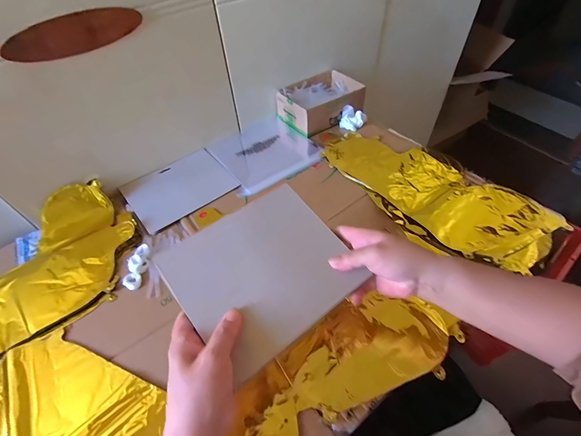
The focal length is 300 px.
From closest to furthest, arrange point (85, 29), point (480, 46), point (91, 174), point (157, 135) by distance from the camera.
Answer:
point (85, 29) < point (91, 174) < point (157, 135) < point (480, 46)

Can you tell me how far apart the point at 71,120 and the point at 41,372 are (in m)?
0.45

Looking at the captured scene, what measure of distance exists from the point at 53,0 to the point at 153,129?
0.28 m

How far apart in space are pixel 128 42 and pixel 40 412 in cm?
62.7

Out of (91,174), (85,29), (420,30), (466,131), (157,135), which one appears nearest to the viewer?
(85,29)

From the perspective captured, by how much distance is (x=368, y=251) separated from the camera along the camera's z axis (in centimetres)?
32.8

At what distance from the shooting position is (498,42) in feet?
4.32

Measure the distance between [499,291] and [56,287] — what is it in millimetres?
601

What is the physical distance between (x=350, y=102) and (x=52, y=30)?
1.871 ft

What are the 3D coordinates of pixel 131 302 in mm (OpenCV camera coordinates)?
(-242, 128, 454)

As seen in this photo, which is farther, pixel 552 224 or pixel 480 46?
pixel 480 46

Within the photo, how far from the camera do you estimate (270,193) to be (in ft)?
1.47

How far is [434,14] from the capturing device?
100.0cm

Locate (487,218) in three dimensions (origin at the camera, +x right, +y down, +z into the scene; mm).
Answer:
(350, 1, 529)

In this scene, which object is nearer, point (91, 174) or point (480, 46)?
point (91, 174)

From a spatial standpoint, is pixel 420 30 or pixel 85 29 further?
pixel 420 30

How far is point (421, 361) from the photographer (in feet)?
1.29

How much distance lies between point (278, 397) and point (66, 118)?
0.62m

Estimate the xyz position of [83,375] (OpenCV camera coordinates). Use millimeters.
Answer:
(-269, 204, 387)

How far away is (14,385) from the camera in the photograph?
0.38m

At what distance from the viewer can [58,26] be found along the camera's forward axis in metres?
0.43

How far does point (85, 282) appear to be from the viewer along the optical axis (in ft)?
1.54

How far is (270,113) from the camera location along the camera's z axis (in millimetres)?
782
